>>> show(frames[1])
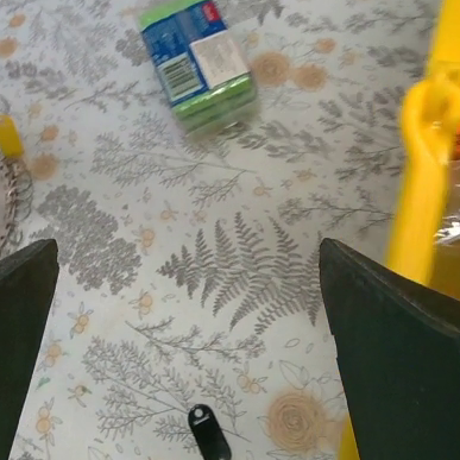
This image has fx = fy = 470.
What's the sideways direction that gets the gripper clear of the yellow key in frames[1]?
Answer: right
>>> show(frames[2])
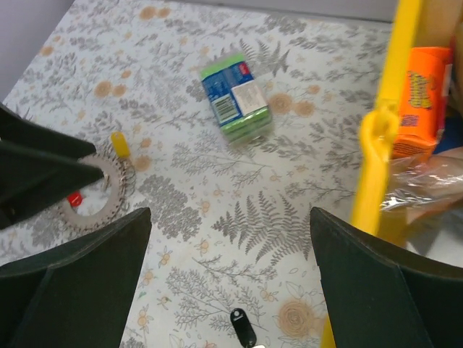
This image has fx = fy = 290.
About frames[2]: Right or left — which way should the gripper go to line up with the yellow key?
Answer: left
